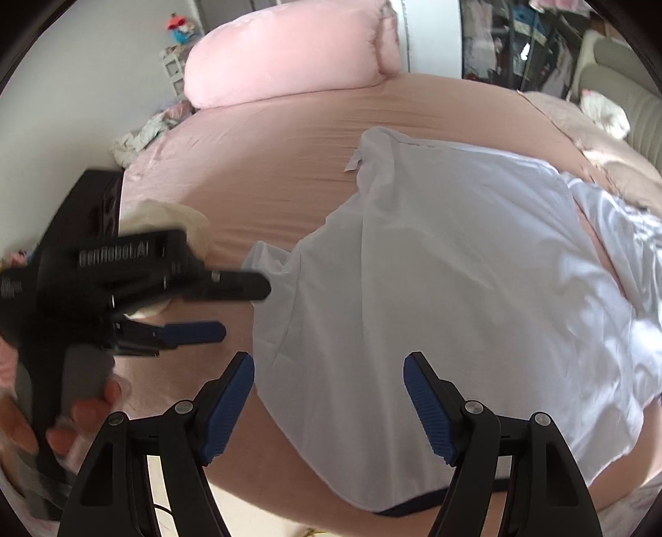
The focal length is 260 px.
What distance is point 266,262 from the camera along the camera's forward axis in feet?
0.70

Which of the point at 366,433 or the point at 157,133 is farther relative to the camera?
the point at 157,133

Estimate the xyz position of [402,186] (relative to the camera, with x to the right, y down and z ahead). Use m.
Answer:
(0.086, -0.101, 0.297)

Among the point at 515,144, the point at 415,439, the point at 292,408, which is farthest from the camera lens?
the point at 515,144

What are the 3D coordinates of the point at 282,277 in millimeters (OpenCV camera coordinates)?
(-38, 7, 204)

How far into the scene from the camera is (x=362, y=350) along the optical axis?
167 millimetres

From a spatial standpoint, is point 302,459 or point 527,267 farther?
point 527,267

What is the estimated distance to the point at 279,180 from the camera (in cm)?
37.2

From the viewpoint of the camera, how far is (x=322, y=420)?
151 millimetres

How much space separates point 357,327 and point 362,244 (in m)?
0.08

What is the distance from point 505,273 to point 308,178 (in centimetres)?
28.4

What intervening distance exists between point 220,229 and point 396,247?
22.9cm

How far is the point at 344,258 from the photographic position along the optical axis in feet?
0.70

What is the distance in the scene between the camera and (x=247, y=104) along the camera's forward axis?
0.78 metres

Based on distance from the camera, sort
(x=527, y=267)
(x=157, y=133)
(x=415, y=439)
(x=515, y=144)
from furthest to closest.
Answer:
(x=157, y=133) → (x=515, y=144) → (x=527, y=267) → (x=415, y=439)

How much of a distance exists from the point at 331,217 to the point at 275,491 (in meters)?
0.24

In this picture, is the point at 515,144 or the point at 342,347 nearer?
the point at 342,347

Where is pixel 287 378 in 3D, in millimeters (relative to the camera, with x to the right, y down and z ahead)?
(-32, 79, 172)

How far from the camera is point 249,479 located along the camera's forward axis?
0.450ft

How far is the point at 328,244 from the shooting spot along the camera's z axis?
0.22 metres

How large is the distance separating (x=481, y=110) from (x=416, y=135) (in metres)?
0.33

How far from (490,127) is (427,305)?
52.5cm

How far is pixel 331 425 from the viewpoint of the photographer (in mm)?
148
